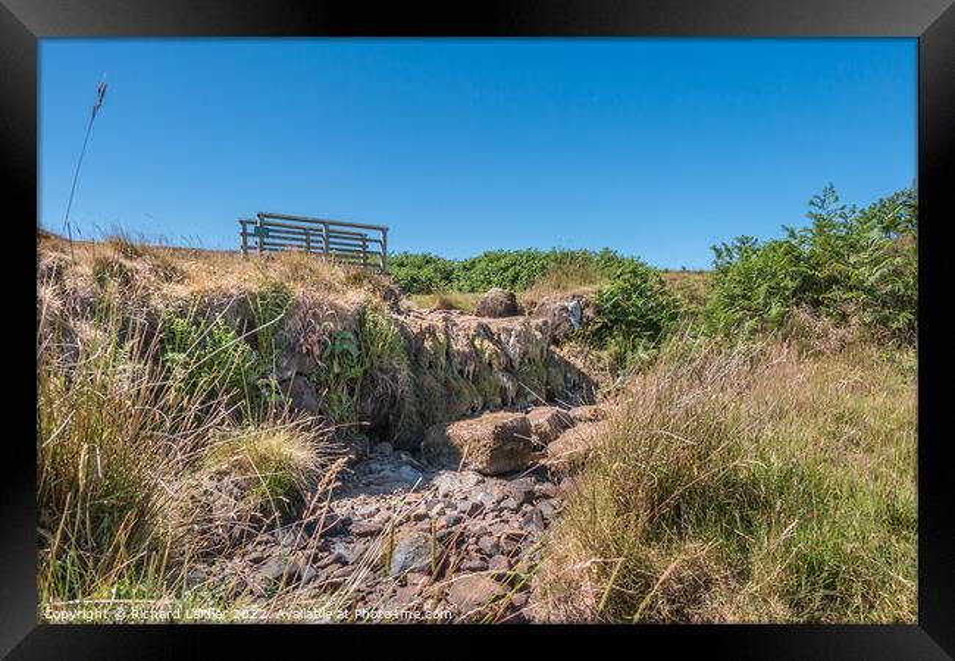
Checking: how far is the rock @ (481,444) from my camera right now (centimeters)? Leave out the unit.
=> 365
